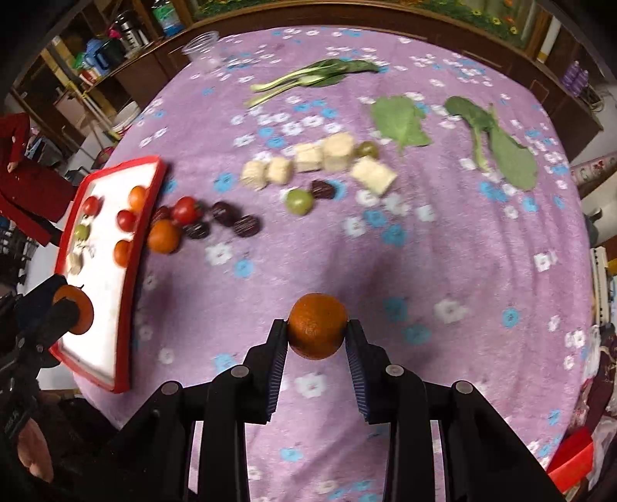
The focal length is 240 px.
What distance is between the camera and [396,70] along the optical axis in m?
0.28

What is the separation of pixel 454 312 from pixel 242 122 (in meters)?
0.34

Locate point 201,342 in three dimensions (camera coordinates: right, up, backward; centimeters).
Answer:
(-10.8, -7.3, -20.0)

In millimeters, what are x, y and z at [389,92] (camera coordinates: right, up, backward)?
(109, 255, -267)

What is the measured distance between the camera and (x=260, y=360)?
0.287ft

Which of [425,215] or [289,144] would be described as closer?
[425,215]

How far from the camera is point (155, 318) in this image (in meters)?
0.21

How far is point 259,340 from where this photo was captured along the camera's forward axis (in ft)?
0.65

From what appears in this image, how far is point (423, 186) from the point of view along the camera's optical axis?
221 mm

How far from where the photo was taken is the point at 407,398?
0.07 meters

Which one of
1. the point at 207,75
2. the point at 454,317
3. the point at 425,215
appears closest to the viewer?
the point at 454,317

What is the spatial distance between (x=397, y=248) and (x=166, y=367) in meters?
0.26

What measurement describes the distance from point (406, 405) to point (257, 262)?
0.18 m

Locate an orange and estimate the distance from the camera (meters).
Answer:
(317, 325), 0.112 meters

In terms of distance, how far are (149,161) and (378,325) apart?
0.35 m

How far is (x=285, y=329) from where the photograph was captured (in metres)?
0.12

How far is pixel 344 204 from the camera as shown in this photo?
22.2 cm

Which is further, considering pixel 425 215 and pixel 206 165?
pixel 206 165
